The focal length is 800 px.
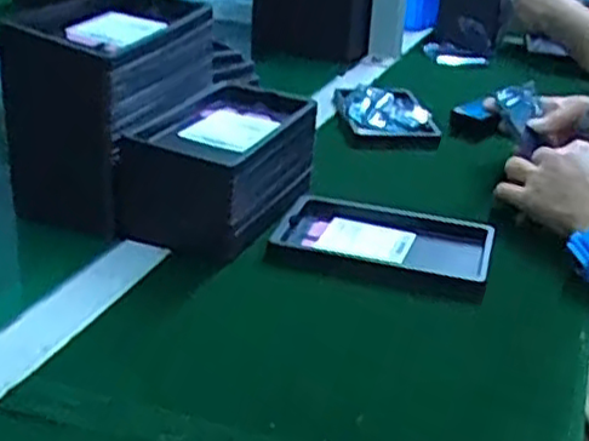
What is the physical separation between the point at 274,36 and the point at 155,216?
1.847ft

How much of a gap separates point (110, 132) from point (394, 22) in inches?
22.68

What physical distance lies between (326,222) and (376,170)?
7.14 inches

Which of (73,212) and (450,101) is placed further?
(450,101)

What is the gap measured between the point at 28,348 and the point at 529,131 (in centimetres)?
46.2

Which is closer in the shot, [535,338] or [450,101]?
[535,338]

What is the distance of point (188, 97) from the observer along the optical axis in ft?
2.093

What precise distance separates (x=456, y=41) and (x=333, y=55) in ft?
0.535

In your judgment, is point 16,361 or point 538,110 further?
point 538,110

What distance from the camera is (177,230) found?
58.1cm

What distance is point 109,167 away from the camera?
0.578 m

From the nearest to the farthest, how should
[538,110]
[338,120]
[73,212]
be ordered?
[73,212] < [538,110] < [338,120]

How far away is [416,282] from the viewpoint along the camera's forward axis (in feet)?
1.805

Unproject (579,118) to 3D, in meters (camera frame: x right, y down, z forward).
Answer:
(0.252, -0.090, 0.695)

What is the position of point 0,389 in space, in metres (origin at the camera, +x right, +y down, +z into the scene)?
(-0.161, 0.093, 0.447)

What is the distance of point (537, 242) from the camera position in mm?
611

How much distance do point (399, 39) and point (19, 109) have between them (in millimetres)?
604

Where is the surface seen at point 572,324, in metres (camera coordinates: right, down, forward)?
(0.183, 0.068, 0.521)

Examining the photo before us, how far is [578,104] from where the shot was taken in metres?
0.697

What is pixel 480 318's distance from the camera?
1.732 feet

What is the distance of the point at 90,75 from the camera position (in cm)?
54.6

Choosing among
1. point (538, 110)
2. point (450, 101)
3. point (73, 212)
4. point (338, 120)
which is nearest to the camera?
point (73, 212)

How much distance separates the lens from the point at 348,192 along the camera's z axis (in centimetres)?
83.4
